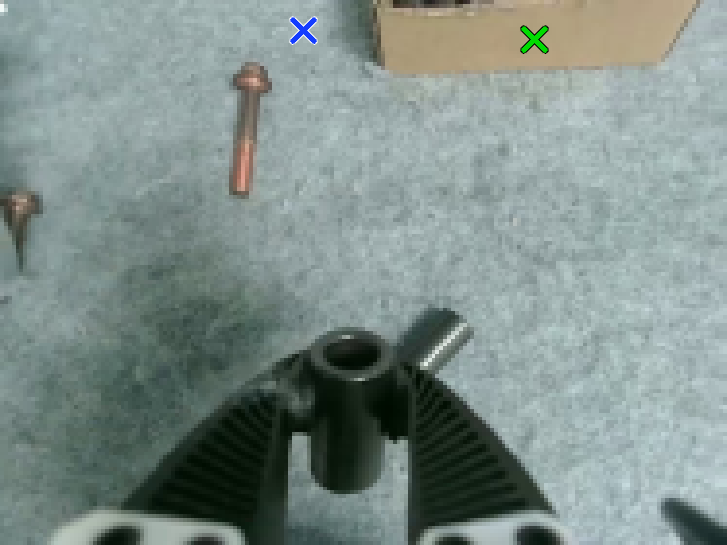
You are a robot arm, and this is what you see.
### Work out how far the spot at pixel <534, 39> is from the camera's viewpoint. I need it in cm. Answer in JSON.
{"result_cm": 26.8}

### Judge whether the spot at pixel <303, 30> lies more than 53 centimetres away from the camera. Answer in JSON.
{"result": false}

